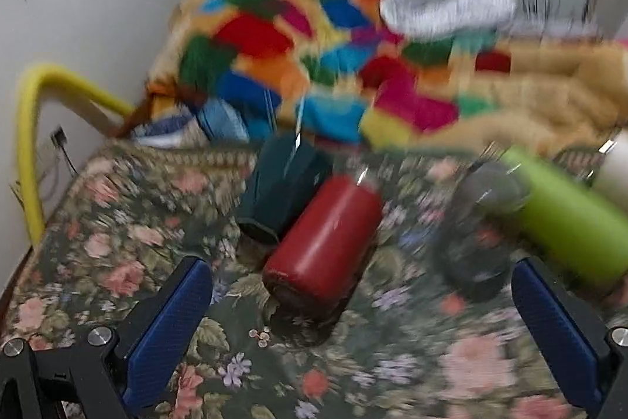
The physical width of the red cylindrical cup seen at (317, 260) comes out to 0.059 meters.
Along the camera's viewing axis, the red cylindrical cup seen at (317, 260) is 0.245 meters out.
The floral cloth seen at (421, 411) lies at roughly 0.201 meters from the camera.
